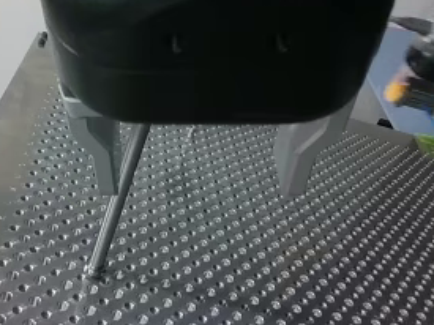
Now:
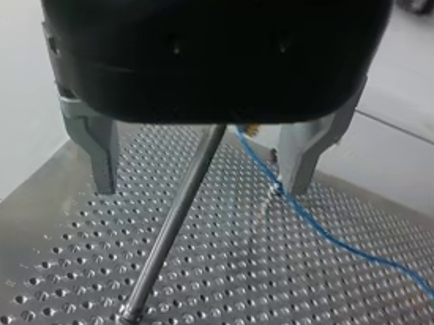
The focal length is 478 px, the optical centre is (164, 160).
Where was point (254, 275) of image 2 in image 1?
[191, 207]
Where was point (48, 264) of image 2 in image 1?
[15, 226]
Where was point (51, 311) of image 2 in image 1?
[30, 267]
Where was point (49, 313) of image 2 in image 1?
[29, 268]
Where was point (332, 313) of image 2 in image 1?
[255, 224]
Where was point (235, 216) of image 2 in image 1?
[166, 154]
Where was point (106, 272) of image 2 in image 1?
[67, 222]
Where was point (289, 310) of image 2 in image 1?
[221, 228]
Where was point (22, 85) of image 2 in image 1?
out of view
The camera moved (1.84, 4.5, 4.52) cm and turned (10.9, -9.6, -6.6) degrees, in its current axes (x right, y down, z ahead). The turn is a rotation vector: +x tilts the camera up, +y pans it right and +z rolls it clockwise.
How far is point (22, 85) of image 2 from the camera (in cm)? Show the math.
Same point in image 1: out of view, so can't triangulate
Depth by eye ≈ 130.7 cm
